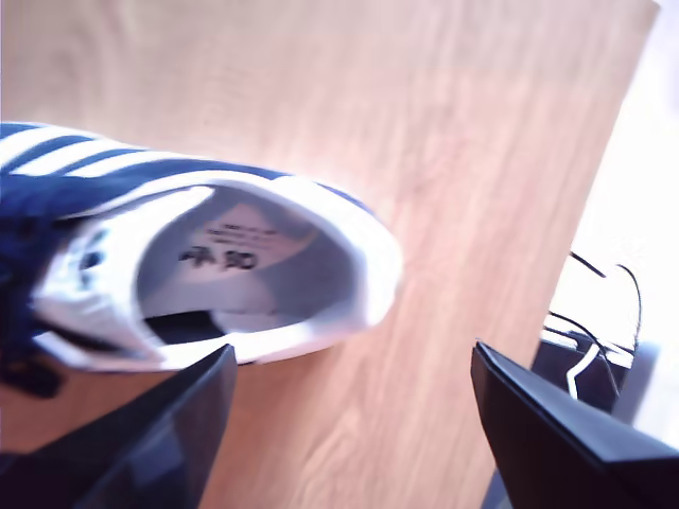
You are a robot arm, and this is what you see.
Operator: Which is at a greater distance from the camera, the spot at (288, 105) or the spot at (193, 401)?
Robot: The spot at (288, 105)
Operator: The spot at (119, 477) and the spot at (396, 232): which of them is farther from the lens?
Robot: The spot at (396, 232)
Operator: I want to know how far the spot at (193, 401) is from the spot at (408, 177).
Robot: About 0.197 m
